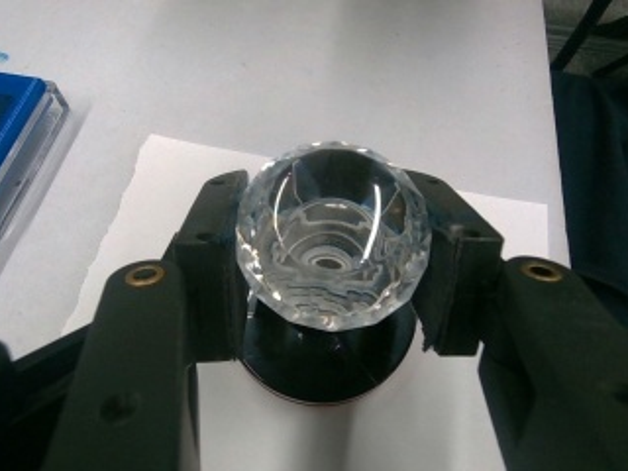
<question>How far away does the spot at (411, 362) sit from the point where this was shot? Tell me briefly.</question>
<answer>Roughly 0.126 meters from the viewpoint.</answer>
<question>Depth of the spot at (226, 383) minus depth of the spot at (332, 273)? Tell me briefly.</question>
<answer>Around 0.038 meters deeper.</answer>
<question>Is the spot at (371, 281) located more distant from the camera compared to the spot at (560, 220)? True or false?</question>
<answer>false</answer>
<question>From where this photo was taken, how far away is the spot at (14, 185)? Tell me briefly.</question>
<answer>Its depth is about 0.139 meters.</answer>
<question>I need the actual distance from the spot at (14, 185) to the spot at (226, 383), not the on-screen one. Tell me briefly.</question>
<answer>Around 0.097 meters.</answer>
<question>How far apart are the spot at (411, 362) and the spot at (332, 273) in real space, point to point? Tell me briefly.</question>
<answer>My estimate is 0.058 meters.</answer>
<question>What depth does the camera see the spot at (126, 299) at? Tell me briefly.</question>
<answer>The spot at (126, 299) sits about 0.069 meters away.</answer>
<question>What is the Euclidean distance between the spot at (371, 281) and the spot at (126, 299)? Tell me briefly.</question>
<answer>Roughly 0.045 meters.</answer>
